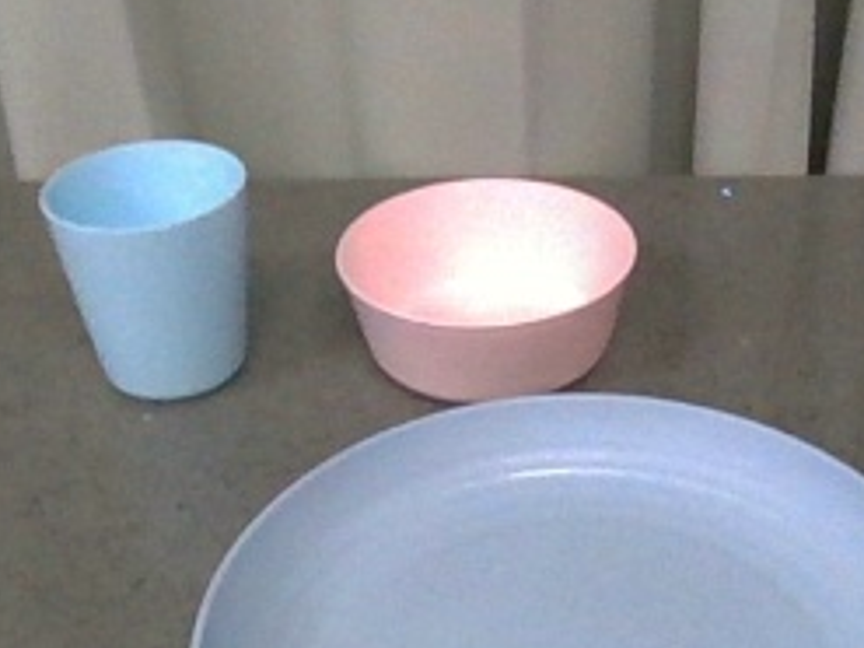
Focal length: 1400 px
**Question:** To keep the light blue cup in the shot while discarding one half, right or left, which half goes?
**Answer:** right

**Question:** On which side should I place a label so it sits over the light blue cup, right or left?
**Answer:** left

